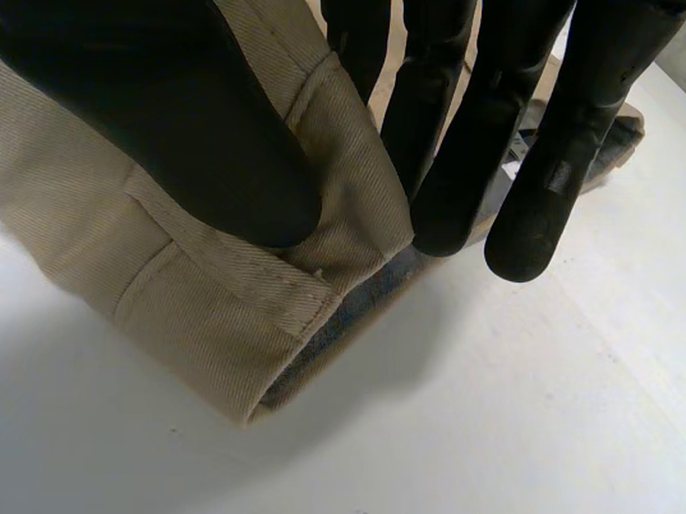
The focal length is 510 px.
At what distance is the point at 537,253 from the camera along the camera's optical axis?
4.50 inches

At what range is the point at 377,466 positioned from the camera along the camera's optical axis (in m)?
0.129

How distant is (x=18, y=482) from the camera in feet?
0.319

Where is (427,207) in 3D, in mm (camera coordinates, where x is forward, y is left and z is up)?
(126, -21, 12)

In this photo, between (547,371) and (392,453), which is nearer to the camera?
(392,453)

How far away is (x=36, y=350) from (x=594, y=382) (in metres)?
0.185

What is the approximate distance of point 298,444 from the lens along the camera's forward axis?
12.4cm

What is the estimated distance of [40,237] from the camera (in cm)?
12.5

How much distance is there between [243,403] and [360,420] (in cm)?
3.7

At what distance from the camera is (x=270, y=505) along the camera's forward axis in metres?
0.112

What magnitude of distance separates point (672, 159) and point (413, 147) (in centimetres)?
38.2

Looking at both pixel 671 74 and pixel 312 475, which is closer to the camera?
pixel 312 475

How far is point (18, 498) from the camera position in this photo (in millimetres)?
96

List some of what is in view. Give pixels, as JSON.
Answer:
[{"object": "waistband", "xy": [216, 284]}]

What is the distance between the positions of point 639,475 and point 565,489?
4.1 centimetres

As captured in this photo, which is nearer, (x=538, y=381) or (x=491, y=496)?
(x=491, y=496)

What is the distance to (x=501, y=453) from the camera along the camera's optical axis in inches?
5.90

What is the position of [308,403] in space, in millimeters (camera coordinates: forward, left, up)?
(132, 9, -38)
